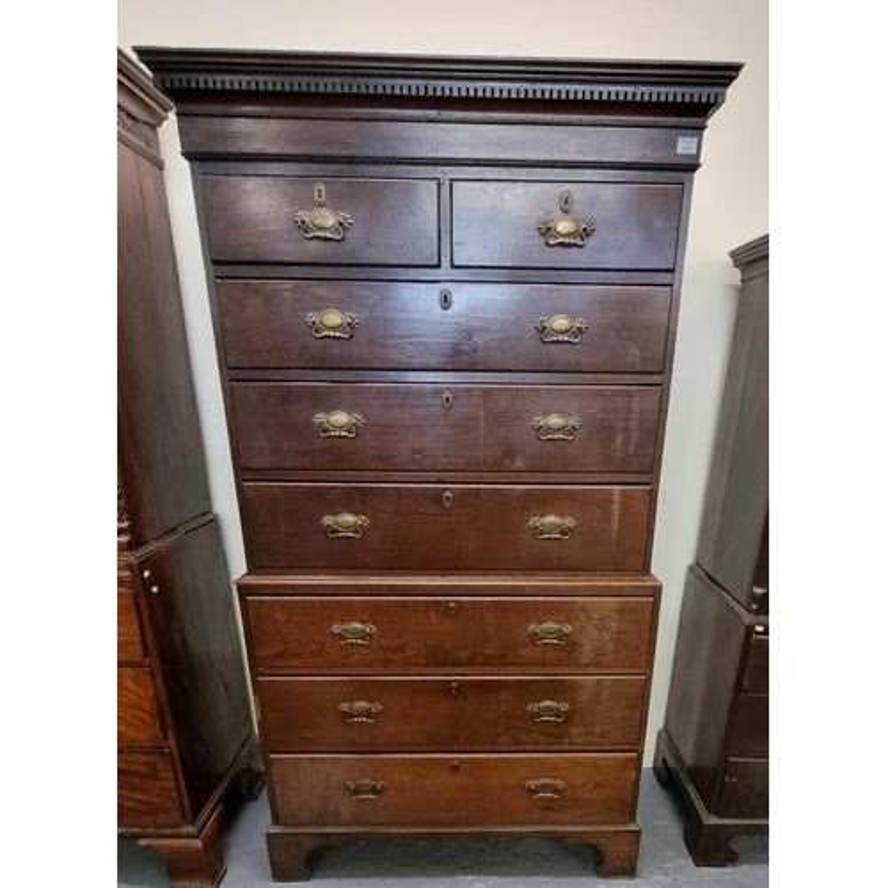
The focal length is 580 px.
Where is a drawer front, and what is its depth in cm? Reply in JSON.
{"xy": [441, 331], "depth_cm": 124.6}
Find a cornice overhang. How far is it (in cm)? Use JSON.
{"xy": [444, 79], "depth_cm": 112.6}
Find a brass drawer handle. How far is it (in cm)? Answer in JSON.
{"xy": [322, 219], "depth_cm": 118.8}
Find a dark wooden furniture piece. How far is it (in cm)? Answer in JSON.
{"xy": [443, 425], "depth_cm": 129.0}
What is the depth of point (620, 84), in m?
1.129
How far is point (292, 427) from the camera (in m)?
1.286
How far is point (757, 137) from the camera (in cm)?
162.1
